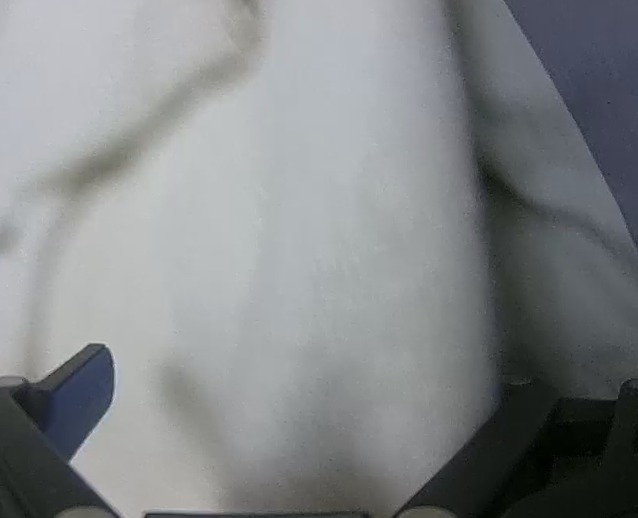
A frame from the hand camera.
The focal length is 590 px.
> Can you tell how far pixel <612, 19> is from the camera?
11.6 centimetres
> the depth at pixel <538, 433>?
8.0 centimetres
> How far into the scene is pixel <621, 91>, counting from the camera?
11.6 centimetres
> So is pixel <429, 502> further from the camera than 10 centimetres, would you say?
nope
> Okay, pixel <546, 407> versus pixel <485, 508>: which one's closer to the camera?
pixel <485, 508>
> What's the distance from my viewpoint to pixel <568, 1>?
12.4 centimetres
